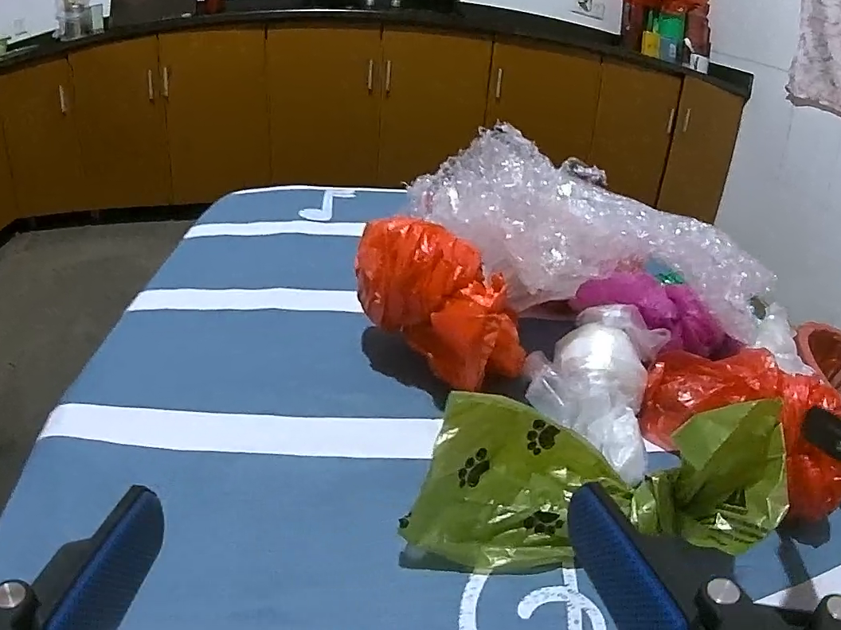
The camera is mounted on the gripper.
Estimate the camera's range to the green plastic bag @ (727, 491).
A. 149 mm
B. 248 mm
A.
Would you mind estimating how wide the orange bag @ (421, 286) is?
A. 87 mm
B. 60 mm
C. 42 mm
B.
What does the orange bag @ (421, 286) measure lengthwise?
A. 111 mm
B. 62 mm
A.
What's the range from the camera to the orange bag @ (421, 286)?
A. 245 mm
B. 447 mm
A.
